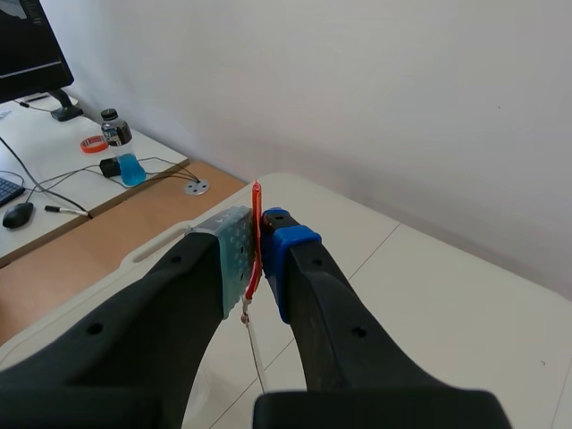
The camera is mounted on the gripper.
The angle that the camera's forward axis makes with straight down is 49 deg.
